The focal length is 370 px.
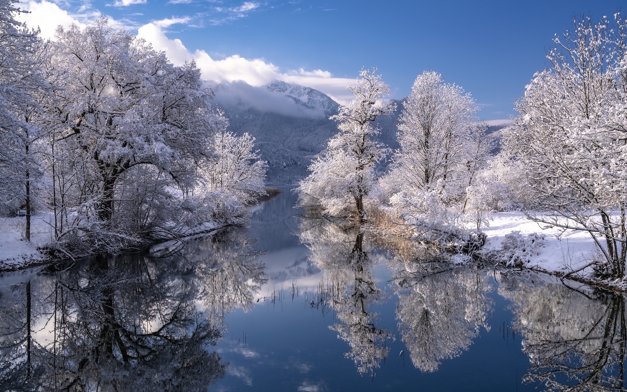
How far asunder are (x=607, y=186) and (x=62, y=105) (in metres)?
21.5

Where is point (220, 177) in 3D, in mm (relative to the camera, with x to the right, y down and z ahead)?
(-7818, -1586, 31484)

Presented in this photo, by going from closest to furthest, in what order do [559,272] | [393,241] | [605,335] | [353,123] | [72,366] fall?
[72,366] → [605,335] → [559,272] → [393,241] → [353,123]

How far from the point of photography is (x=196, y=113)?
67.6 feet

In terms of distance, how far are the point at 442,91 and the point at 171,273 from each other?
20.3m

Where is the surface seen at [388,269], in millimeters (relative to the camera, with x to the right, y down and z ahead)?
(3151, 3082, 15742)

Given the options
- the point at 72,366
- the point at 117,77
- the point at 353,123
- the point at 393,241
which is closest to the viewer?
the point at 72,366

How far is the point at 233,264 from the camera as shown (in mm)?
16969

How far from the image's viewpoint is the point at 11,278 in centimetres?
1348

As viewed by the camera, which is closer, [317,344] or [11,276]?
[317,344]

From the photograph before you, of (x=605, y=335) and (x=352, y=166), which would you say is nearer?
(x=605, y=335)

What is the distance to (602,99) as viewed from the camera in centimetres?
1126

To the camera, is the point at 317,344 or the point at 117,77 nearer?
the point at 317,344

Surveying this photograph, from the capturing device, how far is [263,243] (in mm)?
23312

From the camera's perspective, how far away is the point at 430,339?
8930 millimetres

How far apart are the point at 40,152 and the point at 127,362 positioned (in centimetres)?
1070

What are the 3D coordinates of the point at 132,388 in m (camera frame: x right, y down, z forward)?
(-3.25, 3.44, 6.68)

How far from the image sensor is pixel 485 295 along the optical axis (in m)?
12.0

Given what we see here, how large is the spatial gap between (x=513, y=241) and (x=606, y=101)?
6363 millimetres

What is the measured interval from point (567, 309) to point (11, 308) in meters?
15.4

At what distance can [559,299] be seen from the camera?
36.4ft

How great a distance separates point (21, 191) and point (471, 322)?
1582 centimetres

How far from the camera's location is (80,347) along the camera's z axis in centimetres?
817
